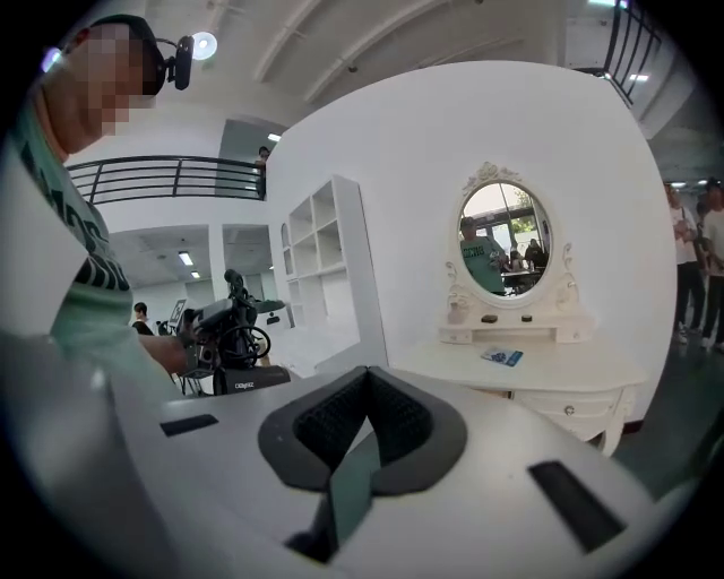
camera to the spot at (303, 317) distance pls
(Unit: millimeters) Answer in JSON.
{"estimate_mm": 1619}
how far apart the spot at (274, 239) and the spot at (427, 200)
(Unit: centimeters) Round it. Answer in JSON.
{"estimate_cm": 246}
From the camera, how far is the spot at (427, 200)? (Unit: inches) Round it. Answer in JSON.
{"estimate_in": 35}
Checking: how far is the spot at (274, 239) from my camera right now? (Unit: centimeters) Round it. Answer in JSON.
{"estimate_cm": 252}
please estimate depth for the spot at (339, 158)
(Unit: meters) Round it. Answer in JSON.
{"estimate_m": 1.30}
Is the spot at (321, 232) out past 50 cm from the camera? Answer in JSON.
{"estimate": true}
